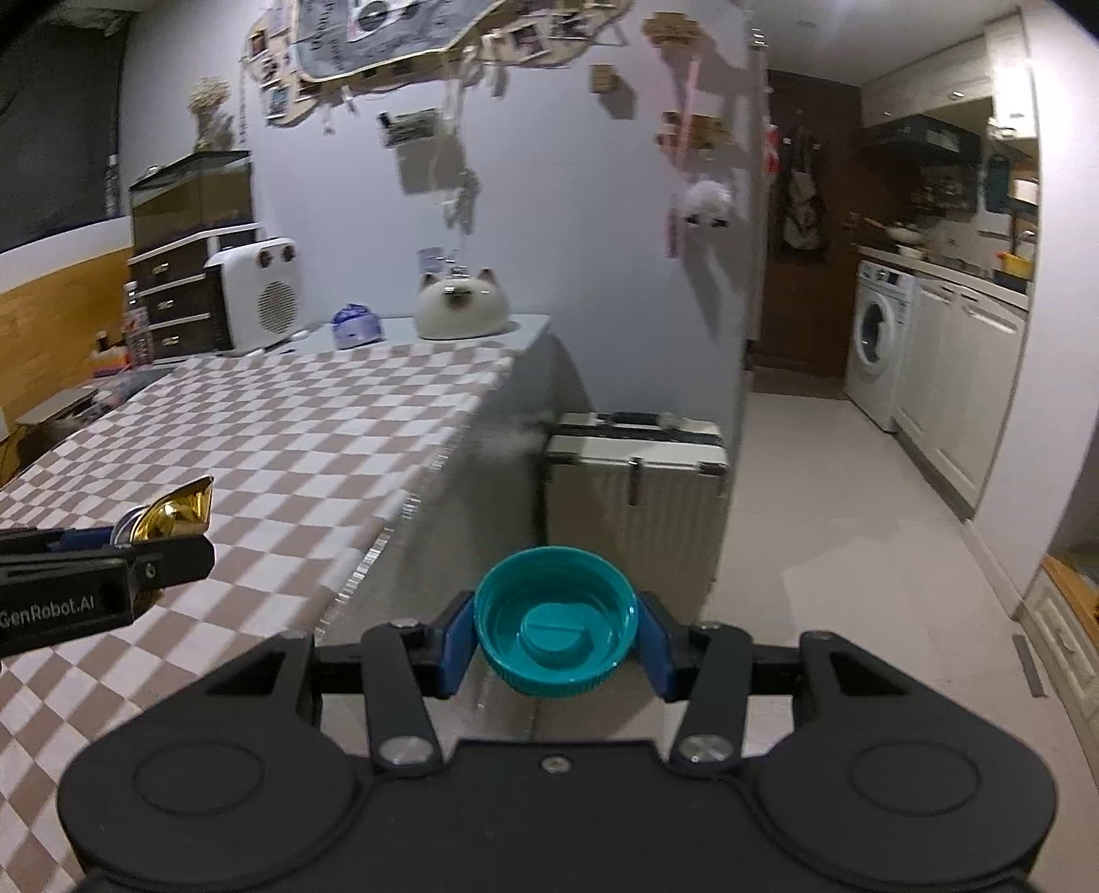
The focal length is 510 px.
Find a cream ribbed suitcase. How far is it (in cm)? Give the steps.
Pixel: (635, 488)
Opposite edges: (544, 498), (724, 526)
Size in the image = √((724 - 544)² + (526 - 498)²) = 182 px
True size ≈ 35.2 cm
Depth = focal length × true size / size in the image = 510 × 35.2 / 182 = 98.6 cm
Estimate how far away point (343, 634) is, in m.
0.299
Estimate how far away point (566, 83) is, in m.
0.787
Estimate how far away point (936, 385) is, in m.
1.737
